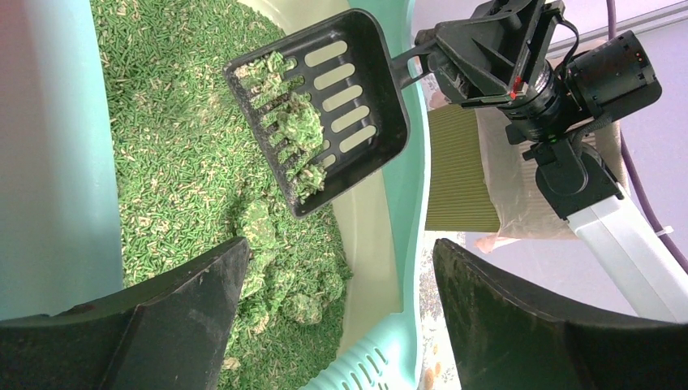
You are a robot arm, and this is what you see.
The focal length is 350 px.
<question>Right or left: which way to slide the gripper toward the loaded scoop located at (x=324, y=106)?
[A] right [B] left</question>
<answer>[B]</answer>
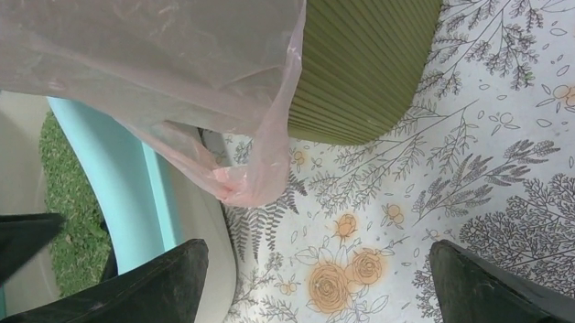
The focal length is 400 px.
<question>Right or left: which way to slide the gripper toward the beige bag located at (x=111, y=39)?
[A] left [B] right</question>
<answer>[A]</answer>
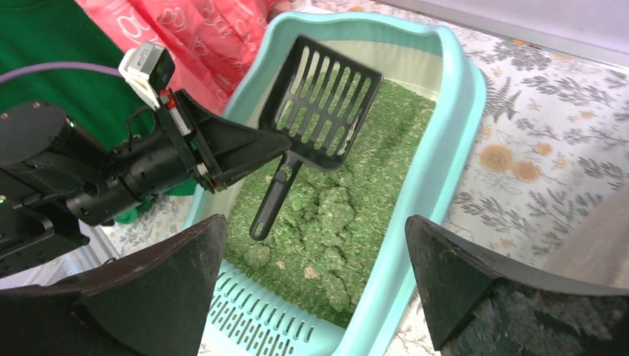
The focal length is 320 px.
<question>Right or left: which way to slide the gripper toward the scoop located at (x=326, y=104)?
[A] left [B] right</question>
<answer>[B]</answer>
